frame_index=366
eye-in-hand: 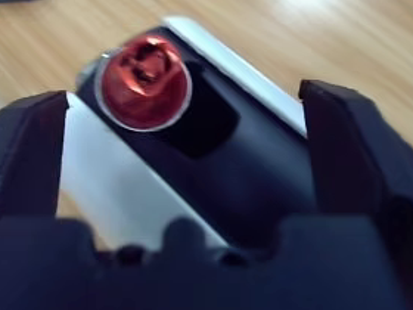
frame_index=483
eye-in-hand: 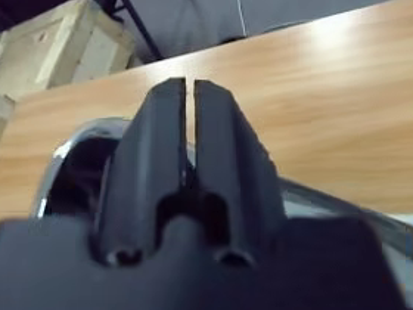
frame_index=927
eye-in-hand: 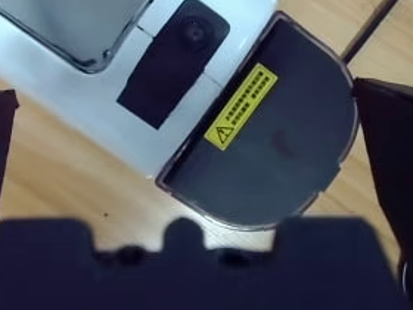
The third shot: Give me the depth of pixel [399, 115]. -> 101 mm
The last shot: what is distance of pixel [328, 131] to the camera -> 218 mm
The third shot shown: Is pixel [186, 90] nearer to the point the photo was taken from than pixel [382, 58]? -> Yes
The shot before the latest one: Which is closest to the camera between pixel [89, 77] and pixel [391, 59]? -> Pixel [391, 59]
